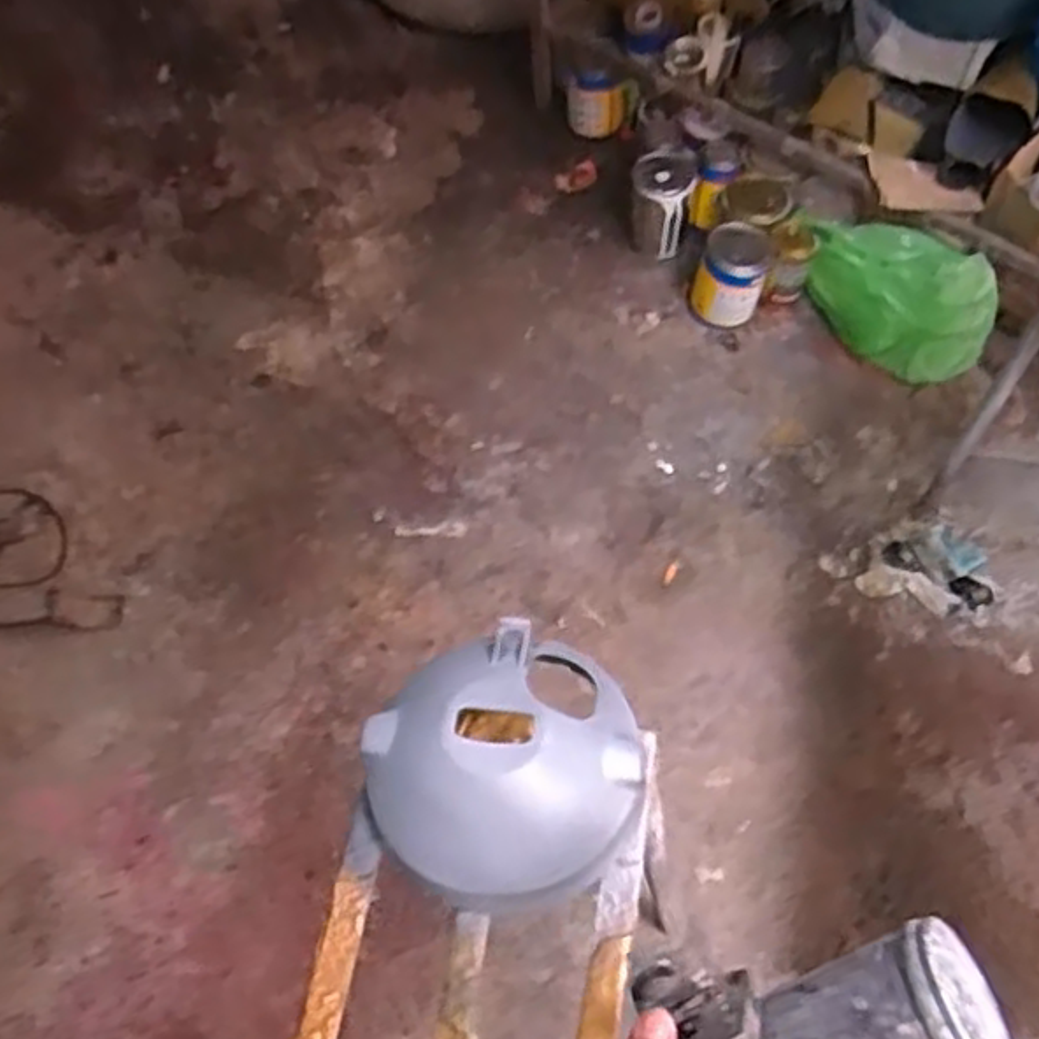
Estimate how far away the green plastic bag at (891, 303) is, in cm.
168.4
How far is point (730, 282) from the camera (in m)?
1.652
